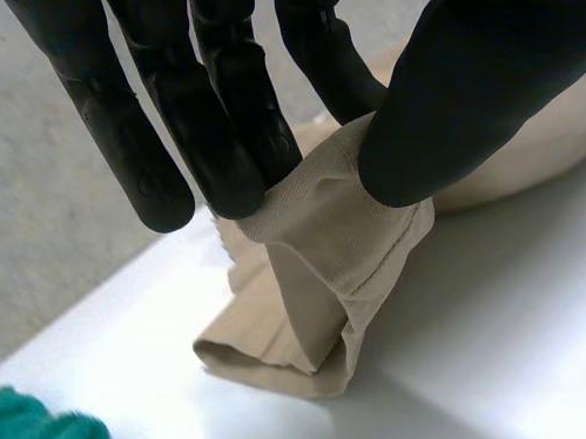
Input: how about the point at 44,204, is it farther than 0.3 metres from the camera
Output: Yes
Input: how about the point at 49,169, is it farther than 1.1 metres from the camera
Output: No
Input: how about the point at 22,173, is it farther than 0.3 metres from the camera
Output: Yes
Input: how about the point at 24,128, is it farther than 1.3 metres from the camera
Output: No
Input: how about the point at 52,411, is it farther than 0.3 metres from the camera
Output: Yes
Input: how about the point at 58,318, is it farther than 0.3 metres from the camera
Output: Yes
